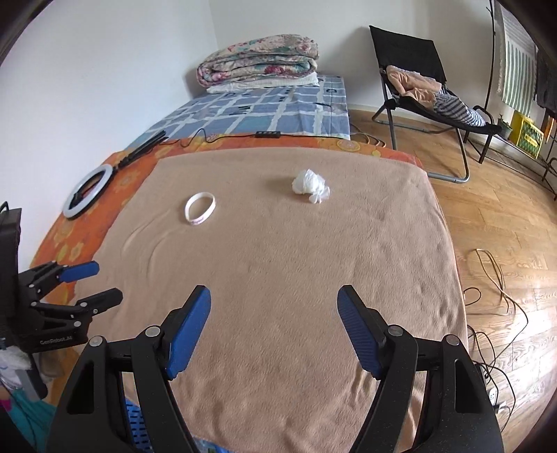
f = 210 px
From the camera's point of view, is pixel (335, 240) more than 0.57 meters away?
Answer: No.
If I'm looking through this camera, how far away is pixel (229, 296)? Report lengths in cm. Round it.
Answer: 26 centimeters.
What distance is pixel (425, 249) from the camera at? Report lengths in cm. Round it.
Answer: 27 centimeters.
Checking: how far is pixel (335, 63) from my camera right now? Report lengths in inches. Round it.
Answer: 46 inches.
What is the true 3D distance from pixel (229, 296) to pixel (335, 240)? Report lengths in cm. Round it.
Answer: 16 centimeters.
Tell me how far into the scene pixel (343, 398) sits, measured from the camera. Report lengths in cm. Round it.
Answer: 17 centimeters.
